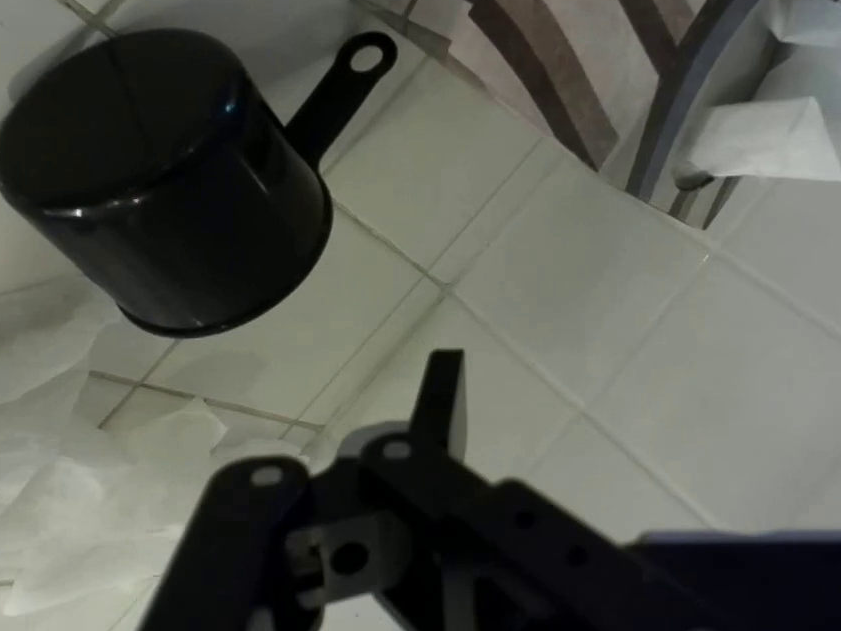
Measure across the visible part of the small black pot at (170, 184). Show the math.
True size ≈ 9.3 cm
Edge pixels: (192, 337), (195, 31)
Size in the image = √((195 − 192)² + (337 − 31)²) = 306 px
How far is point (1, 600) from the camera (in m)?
0.327
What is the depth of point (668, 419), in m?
0.382
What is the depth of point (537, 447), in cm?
39.9
